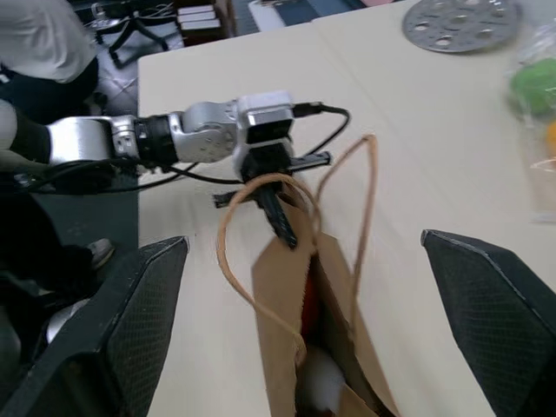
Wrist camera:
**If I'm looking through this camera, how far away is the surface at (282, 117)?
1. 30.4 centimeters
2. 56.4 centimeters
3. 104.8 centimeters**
1

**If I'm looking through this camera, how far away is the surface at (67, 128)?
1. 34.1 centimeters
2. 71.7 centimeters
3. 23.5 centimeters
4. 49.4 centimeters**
1

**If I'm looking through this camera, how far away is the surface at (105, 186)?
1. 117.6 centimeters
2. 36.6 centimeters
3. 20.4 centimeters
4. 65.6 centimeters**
2

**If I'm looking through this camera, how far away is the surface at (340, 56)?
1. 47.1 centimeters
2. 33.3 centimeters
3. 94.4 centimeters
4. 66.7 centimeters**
4

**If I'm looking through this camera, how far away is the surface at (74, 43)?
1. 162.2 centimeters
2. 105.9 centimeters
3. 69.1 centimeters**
2

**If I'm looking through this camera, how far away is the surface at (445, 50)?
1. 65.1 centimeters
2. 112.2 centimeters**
1

